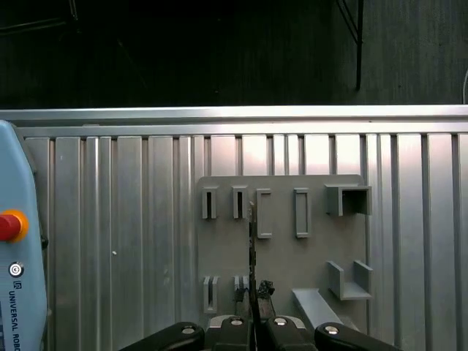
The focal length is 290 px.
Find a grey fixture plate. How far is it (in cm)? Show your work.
Location: (281, 256)
Opposite edges: (198, 254), (365, 252)
Size in the image = sqrt((365 - 198)**2 + (254 - 252)**2) = 167 px
Real size ~ 20.6 cm
Distance from the camera = focal length * real size / size in the image = 290 * 20.6 / 167 = 35.8 cm
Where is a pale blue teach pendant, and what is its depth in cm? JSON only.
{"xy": [14, 242], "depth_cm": 32.3}
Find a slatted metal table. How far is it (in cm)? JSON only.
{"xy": [132, 220], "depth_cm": 36.3}
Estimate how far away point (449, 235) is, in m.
0.363
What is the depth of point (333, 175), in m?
0.359
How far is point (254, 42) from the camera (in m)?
1.181
